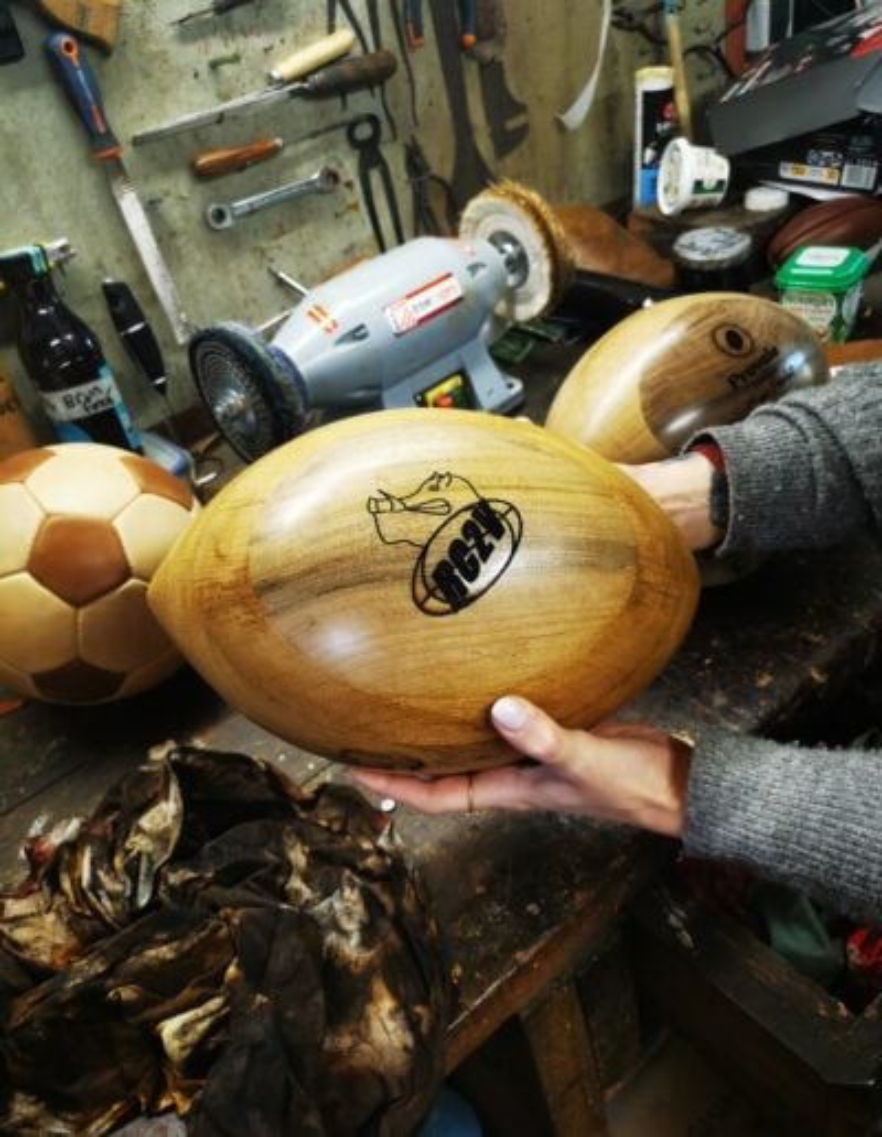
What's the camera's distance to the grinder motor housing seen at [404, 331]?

1039 millimetres

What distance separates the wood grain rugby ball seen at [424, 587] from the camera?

669 millimetres

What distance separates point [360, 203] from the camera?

1287 millimetres

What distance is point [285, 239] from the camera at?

1241 millimetres

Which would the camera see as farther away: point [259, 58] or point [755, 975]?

point [259, 58]

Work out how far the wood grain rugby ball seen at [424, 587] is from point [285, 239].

687 millimetres

